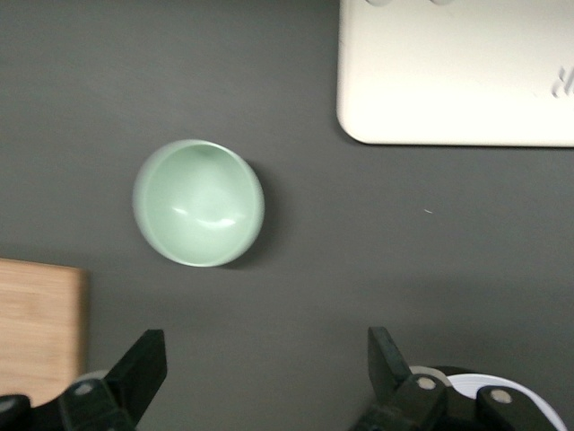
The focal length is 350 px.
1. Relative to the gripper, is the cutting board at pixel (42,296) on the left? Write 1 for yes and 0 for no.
1
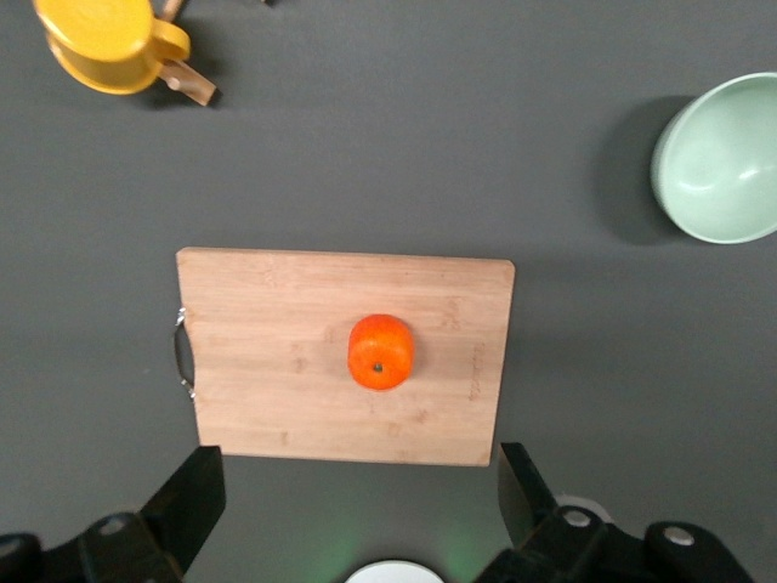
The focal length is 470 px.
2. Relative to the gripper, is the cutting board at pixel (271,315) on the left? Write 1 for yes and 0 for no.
1
